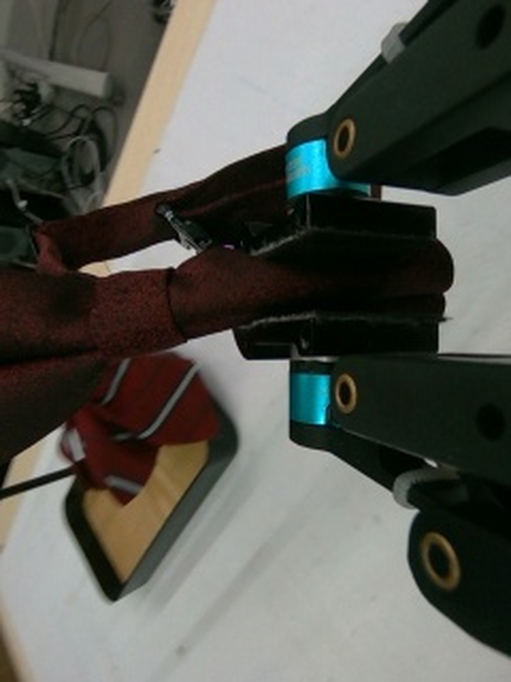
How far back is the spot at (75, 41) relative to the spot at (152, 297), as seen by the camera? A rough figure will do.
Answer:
Relative to the spot at (152, 297), the spot at (75, 41) is further back by 1.5 meters.
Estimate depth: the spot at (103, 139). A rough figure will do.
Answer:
Seen from the camera, the spot at (103, 139) lies at a depth of 1.5 meters.
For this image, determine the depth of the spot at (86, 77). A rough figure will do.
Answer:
The range from the camera to the spot at (86, 77) is 1.4 meters.
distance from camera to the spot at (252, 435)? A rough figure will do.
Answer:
In camera coordinates, the spot at (252, 435) has a depth of 0.3 meters.
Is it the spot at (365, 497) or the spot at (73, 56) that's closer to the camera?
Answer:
Depth-wise, of the spot at (365, 497) and the spot at (73, 56), the nearer is the spot at (365, 497).
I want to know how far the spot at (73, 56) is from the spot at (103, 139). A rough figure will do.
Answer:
The vector from the spot at (73, 56) to the spot at (103, 139) has a length of 0.4 meters.
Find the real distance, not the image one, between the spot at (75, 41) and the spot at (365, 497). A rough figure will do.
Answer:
Going straight from the spot at (75, 41) to the spot at (365, 497) covers 1.9 meters.
